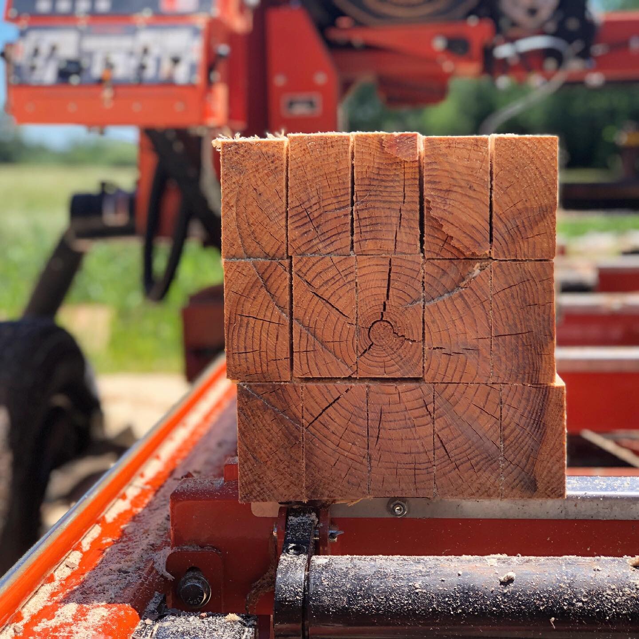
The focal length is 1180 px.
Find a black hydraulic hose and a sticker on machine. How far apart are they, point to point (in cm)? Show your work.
Black hydraulic hose: at (151, 233), depth: about 238.8 cm
Sticker on machine: at (301, 104), depth: about 217.0 cm
Difference in the image plane: about 37.8 cm
Depth difference = 238.8 - 217.0 = 21.8 cm
Straight-line distance = sqrt(difference in the image plane^2 + depth difference^2) = sqrt(37.8^2 + 21.8^2) = 43.6 cm
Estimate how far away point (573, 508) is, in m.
1.305
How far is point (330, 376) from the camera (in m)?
1.276
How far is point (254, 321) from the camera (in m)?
1.273
